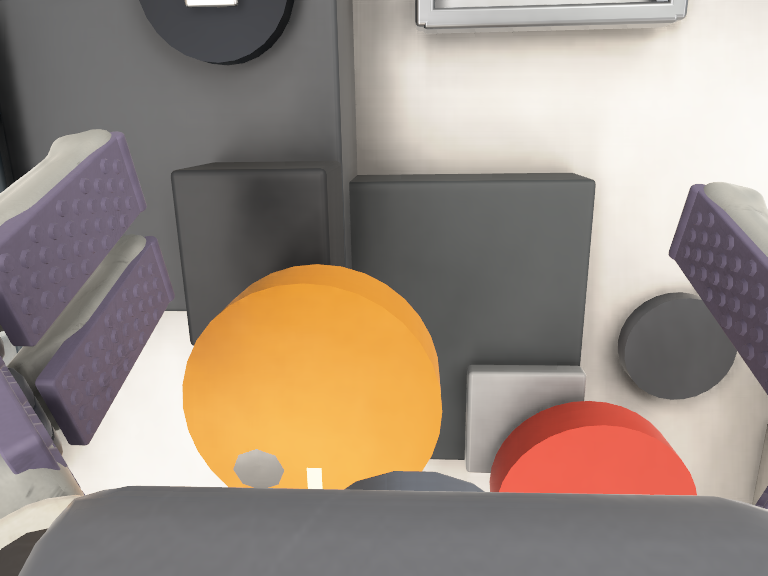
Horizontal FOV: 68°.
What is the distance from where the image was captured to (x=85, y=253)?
10.8 cm

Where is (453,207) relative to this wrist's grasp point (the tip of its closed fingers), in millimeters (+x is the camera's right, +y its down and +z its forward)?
(23, -17, 103)

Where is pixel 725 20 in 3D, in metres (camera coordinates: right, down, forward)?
(0.144, -0.113, 0.241)

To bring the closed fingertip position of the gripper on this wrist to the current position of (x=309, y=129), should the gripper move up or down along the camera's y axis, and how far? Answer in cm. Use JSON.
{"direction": "up", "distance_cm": 4.3}

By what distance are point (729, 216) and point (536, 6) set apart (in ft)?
0.487

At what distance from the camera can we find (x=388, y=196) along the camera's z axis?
235mm

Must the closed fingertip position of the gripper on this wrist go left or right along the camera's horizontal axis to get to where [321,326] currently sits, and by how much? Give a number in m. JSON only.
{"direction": "left", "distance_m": 0.022}

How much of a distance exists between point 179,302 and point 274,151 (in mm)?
73

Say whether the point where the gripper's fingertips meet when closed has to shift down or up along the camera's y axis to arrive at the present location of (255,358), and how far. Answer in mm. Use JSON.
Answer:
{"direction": "down", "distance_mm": 34}

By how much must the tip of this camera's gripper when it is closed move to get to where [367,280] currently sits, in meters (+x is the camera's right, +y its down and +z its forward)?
(-0.011, 0.014, 0.025)

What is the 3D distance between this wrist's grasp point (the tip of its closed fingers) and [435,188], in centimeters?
10.5

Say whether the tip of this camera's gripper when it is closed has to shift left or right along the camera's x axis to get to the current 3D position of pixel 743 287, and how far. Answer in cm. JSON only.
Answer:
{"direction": "right", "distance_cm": 6.0}

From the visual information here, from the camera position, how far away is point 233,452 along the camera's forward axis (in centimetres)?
15.8

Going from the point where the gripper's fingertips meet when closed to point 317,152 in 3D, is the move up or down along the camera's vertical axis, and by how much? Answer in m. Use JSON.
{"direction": "up", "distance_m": 0.035}

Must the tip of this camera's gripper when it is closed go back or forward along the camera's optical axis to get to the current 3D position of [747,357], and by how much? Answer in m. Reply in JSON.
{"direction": "back", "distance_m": 0.029}

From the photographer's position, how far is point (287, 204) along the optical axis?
7.09 inches

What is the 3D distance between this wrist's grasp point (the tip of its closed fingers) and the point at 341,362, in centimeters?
4.2

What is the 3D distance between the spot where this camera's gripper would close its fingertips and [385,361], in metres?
0.039

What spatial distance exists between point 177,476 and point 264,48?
23.7 centimetres

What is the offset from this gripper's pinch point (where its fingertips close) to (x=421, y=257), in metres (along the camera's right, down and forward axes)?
(0.010, 0.003, 0.110)
